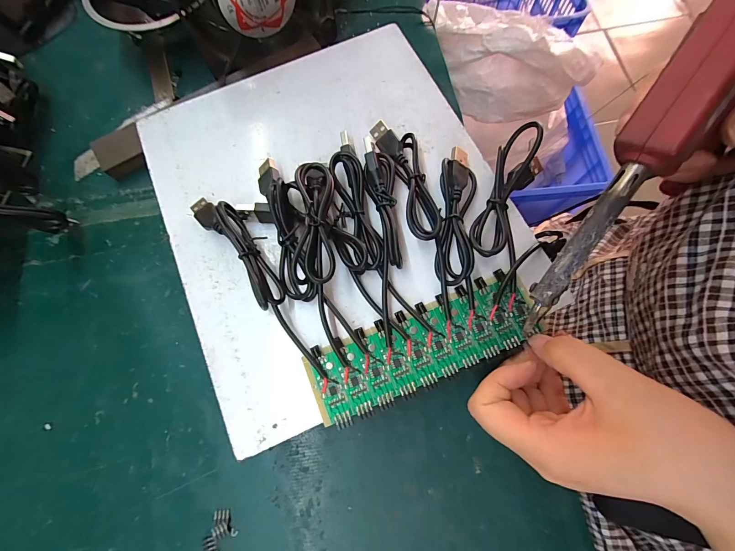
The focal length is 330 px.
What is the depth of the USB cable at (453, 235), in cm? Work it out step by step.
Edges: (454, 147), (449, 327)
Actual size: about 11.5 cm
Size in the image = sqrt((454 - 449)^2 + (327 - 147)^2) = 180 px
Distance = focal length * actual size / size in the image = 330 * 11.5 / 180 = 21.1 cm
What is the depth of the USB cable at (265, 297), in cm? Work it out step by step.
Edges: (197, 201), (328, 382)
Actual size: about 13.7 cm
Size in the image = sqrt((328 - 197)^2 + (382 - 201)^2) = 223 px
Distance = focal length * actual size / size in the image = 330 * 13.7 / 223 = 20.3 cm
